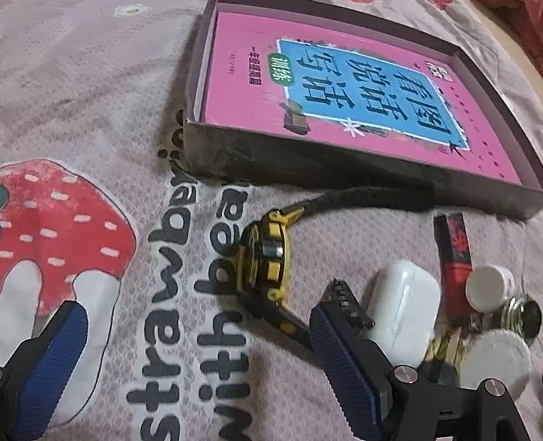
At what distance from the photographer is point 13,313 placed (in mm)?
120

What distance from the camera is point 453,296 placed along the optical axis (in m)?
0.19

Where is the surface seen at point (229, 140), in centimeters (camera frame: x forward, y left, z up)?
(16.7, 2.0, 4.0)

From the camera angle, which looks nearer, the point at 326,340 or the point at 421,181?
the point at 326,340

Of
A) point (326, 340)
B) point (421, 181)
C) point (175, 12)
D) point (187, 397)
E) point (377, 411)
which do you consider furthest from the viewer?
point (175, 12)

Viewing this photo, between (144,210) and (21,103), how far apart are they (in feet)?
0.44

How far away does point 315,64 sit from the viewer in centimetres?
27.1

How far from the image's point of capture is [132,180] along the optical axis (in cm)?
17.2

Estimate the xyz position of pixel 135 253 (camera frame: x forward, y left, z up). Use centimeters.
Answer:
(15.2, 6.5, -1.6)

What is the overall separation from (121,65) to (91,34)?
2.56 inches

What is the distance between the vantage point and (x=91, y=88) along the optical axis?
0.655ft

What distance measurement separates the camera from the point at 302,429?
0.440 ft

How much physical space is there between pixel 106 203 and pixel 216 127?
0.07 meters

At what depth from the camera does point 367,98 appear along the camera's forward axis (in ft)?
0.84

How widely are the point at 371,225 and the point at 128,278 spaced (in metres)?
0.14

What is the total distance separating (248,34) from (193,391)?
289 millimetres

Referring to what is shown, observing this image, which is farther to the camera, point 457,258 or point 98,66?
point 98,66

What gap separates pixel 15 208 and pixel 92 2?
260mm

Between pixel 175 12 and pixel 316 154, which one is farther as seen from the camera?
pixel 175 12

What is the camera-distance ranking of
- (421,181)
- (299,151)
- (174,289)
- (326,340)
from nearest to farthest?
(326,340), (174,289), (299,151), (421,181)

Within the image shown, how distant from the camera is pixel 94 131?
0.606 ft

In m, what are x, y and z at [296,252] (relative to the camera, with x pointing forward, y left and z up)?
(0.178, -0.013, -0.017)

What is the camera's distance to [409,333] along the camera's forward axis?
161mm
